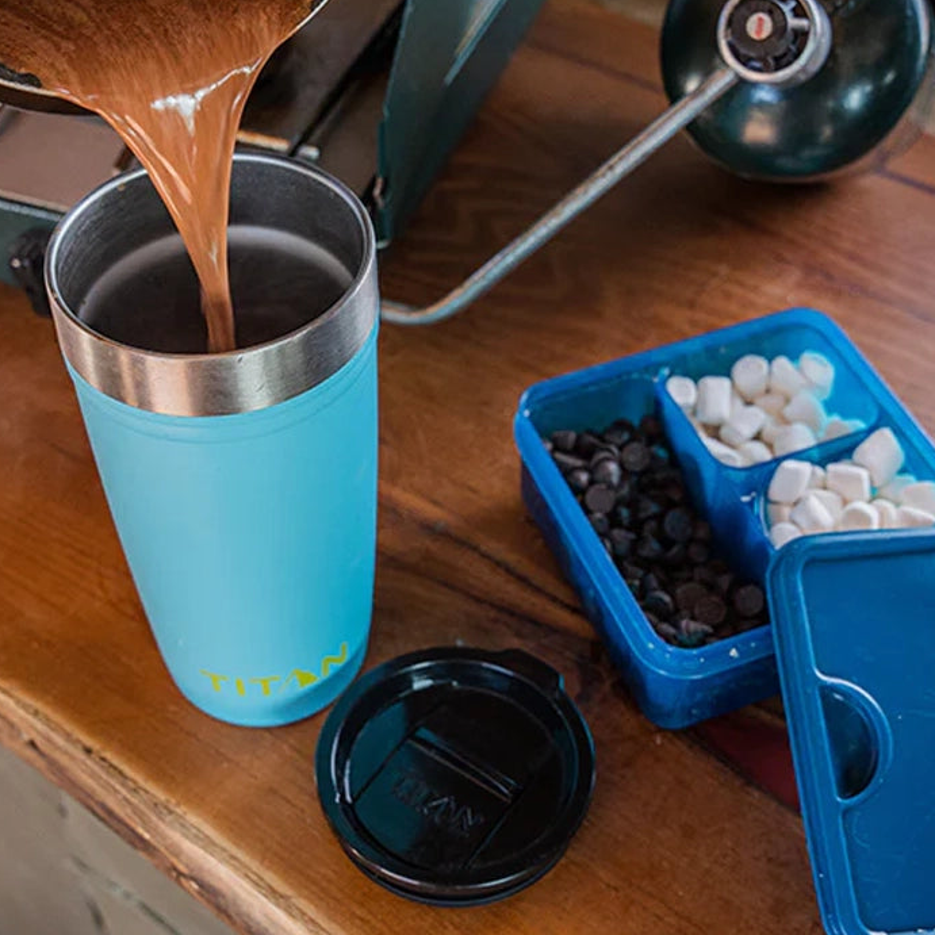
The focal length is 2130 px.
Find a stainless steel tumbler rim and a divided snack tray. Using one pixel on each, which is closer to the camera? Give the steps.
Stainless steel tumbler rim: pixel (229, 368), depth ≈ 56.7 cm
Divided snack tray: pixel (709, 491), depth ≈ 72.5 cm
Compare the depths: 56.7 < 72.5
Closer to the camera: stainless steel tumbler rim
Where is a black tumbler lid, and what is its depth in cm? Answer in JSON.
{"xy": [455, 771], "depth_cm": 66.2}
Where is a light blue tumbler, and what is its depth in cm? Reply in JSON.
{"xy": [233, 432], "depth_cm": 58.4}
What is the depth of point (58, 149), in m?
0.799
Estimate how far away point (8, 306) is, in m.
0.834
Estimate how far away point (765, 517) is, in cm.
71.6
